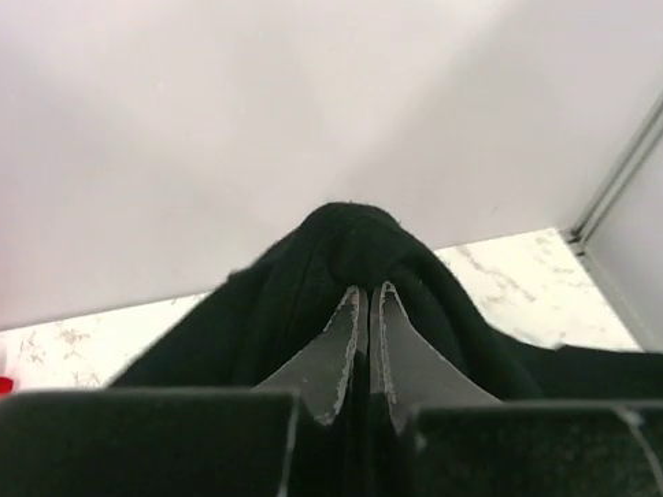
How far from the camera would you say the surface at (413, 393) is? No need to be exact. It's about 8 centimetres away.
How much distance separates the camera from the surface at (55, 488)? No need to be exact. Looks like 3 centimetres.
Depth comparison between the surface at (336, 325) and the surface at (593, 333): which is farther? The surface at (593, 333) is farther.
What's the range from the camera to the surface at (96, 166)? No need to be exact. It's about 57 centimetres away.
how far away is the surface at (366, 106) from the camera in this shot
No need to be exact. 60 centimetres or so.
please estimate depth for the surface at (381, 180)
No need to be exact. It's roughly 71 centimetres from the lens.
